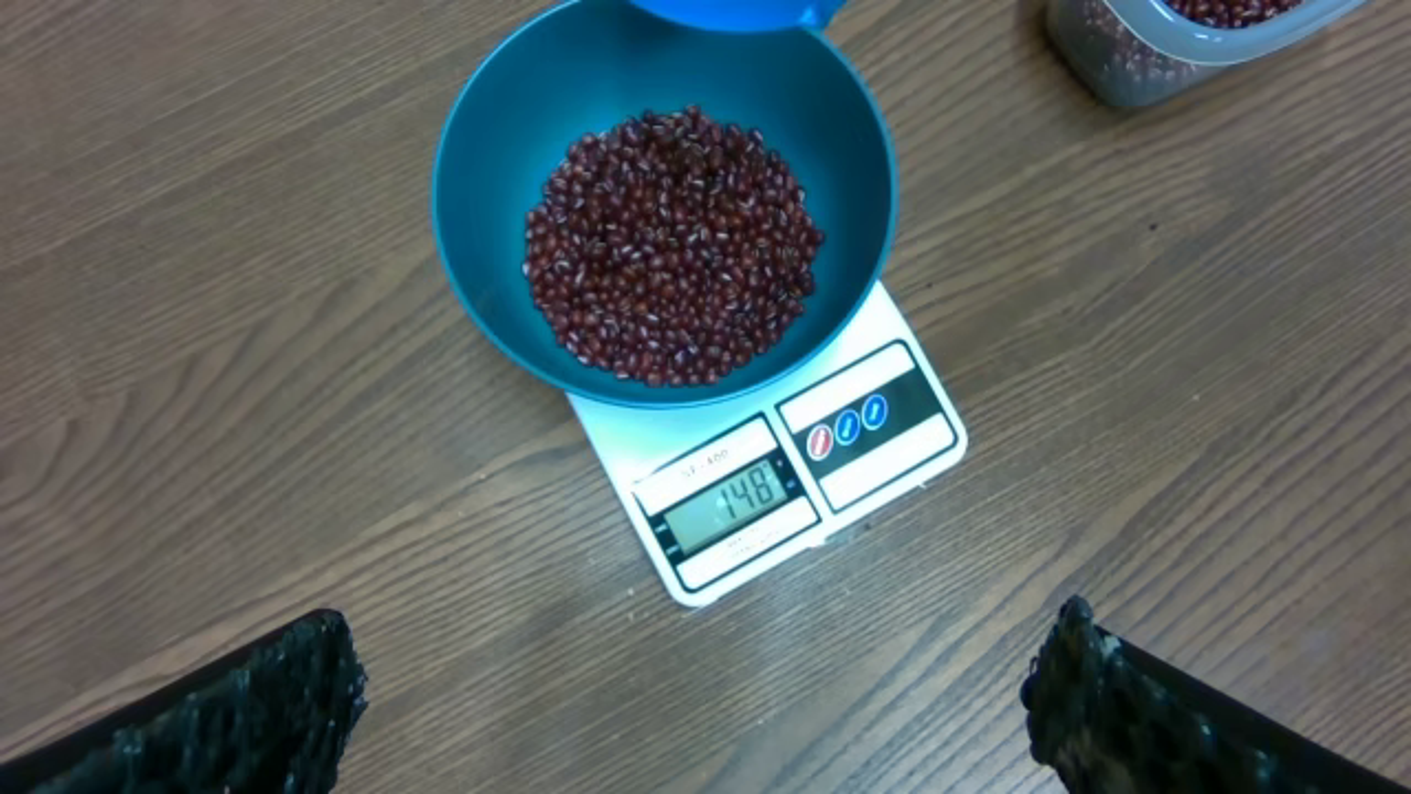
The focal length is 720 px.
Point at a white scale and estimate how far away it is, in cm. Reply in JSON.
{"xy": [752, 473], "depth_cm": 32.1}
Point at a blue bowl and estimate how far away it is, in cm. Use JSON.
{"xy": [600, 62], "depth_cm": 29.9}
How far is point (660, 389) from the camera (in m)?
0.300
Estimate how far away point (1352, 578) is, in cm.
32.9
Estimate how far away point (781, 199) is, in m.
0.312
